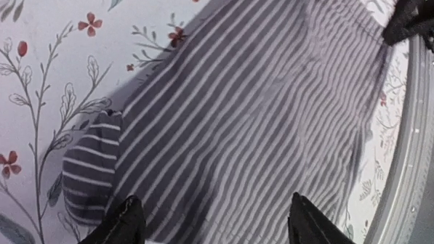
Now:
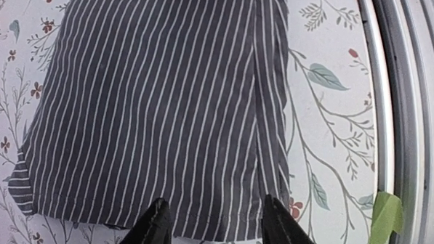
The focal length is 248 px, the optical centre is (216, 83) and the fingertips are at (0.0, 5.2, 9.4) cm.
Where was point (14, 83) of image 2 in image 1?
[74, 79]
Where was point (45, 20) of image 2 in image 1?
[178, 25]
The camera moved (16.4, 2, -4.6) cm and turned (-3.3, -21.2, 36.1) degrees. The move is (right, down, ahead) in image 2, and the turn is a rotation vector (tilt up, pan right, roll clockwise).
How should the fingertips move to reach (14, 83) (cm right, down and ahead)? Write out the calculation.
Same point in image 1: (74, 79)
Lens distortion: too large to triangulate
Estimated depth ≈ 17.2 cm
Right of the camera ≈ -18.2 cm
Down from the camera ≈ 0.0 cm
Offset = (right, down, depth) − fingertips = (-18.2, 0.0, 17.2) − (0.0, 5.2, 9.4) = (-18.2, -5.2, 7.8) cm
Is that point where the fingertips would close? no
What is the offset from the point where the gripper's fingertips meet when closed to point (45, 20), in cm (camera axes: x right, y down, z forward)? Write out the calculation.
Same point in image 1: (178, 25)
Lens distortion: too large to triangulate
Estimated depth ≈ 18.4 cm
Right of the camera ≈ -15.5 cm
Down from the camera ≈ -5.7 cm
Offset = (right, down, depth) − fingertips = (-15.5, -5.7, 18.4) − (0.0, 5.2, 9.4) = (-15.5, -10.9, 9.0) cm
Is that point where the fingertips would close? no
